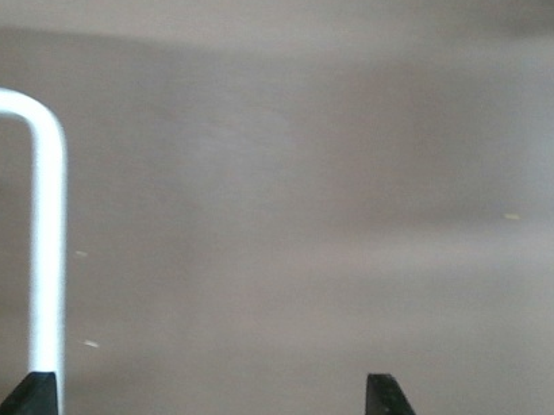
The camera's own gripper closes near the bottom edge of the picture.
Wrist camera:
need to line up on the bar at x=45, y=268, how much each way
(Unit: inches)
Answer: 4.3 to the left, 0.4 up
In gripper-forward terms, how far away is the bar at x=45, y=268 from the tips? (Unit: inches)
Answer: 6.0
